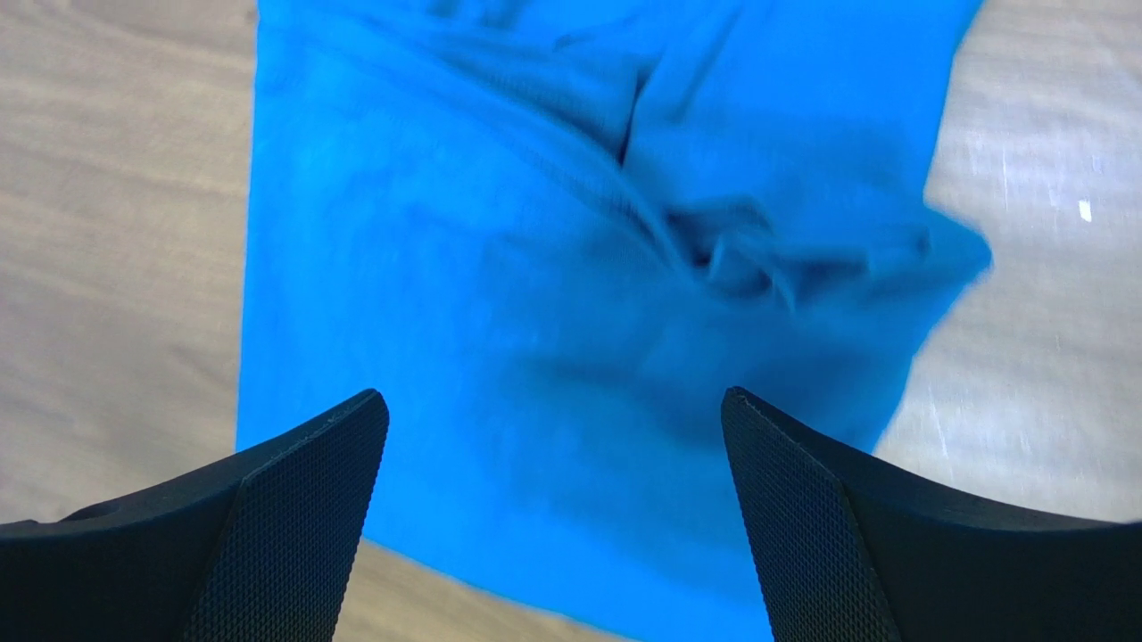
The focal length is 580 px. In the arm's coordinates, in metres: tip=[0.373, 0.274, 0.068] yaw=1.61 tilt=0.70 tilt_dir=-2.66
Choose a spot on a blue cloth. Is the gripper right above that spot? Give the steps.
Blue cloth: pixel (592, 221)
Spot straight below the gripper: (598, 361)
Gap right in the image ≈ -0.001 m
Gap up in the image ≈ 0.044 m
Image right, in the arm's axes = (cos(yaw), sin(yaw)) = (cos(1.61), sin(1.61)) = (-0.039, 0.999)
Image up, in the arm's axes = (-sin(yaw), cos(yaw)) = (-0.999, -0.039)
Move = gap right · image right + gap up · image up = -0.001 · (-0.039, 0.999) + 0.044 · (-0.999, -0.039) = (-0.044, -0.003) m
Target = tip + move = (0.373, 0.274) + (-0.044, -0.003) = (0.329, 0.271) m
Length of the move = √((-0.044)² + (-0.003)²) = 0.044 m
Lined up (within 0.02 m)? 0.044 ≥ 0.02, so no
